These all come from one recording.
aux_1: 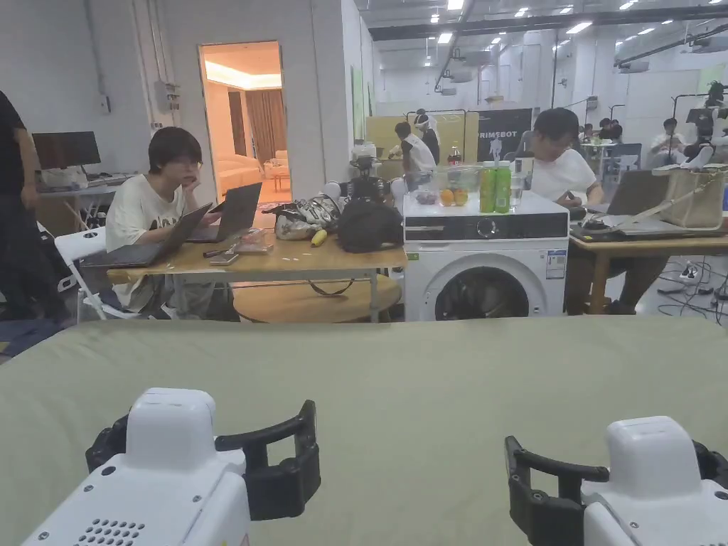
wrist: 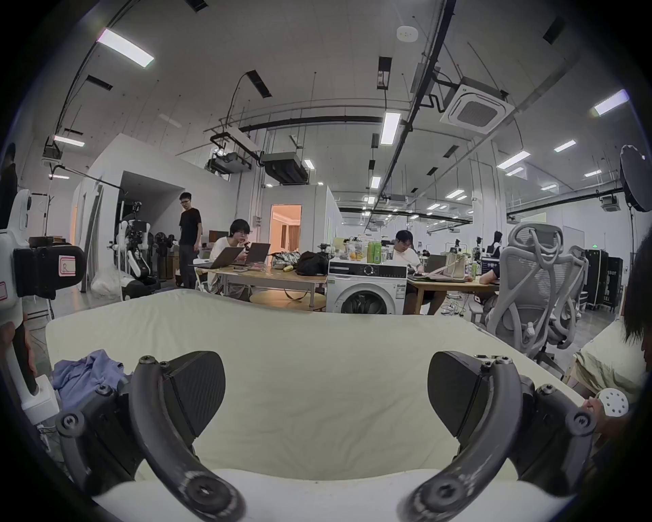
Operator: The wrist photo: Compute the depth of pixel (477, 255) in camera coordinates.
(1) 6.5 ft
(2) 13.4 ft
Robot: 2
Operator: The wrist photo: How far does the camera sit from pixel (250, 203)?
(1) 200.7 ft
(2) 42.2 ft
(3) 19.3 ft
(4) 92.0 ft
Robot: 3
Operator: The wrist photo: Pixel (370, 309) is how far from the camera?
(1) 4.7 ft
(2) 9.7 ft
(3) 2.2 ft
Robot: 1
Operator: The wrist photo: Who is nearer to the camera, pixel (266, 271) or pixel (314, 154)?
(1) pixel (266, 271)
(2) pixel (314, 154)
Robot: 1
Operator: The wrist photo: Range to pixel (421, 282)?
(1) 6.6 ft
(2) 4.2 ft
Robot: 2
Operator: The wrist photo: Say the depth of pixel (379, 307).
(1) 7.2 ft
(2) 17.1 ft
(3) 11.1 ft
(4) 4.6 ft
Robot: 4
